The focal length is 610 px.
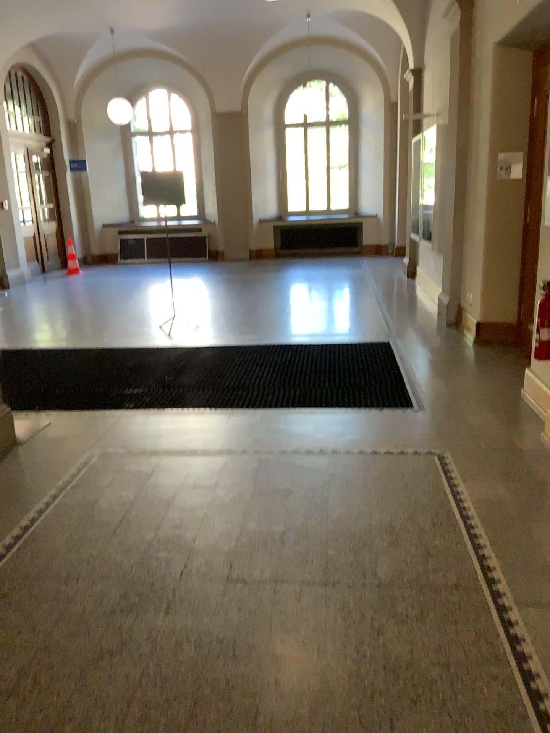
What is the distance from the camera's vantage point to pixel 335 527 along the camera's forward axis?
2811 mm

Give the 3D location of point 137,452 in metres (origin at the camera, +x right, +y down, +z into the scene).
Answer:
(-0.82, 0.57, 3.69)

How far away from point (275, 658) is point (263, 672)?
0.24 ft

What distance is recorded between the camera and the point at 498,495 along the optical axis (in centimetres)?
302

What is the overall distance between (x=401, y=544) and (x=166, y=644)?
1.08 meters

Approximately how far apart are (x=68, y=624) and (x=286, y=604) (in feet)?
2.64

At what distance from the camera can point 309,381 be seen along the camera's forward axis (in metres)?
4.84

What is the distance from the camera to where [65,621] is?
2.26 m

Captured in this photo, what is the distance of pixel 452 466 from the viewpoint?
132 inches

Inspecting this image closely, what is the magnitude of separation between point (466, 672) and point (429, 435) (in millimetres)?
1940

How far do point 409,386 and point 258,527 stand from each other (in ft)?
7.25

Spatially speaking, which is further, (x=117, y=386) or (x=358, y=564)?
(x=117, y=386)

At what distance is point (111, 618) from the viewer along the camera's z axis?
7.44 ft

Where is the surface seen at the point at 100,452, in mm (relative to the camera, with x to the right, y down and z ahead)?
(-1052, 570, 3715)

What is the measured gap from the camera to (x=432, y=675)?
76.7 inches

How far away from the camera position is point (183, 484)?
3.28 meters

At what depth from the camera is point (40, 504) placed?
122 inches

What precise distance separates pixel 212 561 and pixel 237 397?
6.73 feet

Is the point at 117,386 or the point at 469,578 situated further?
the point at 117,386

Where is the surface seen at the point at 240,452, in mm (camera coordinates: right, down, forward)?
(-197, 559, 3643)
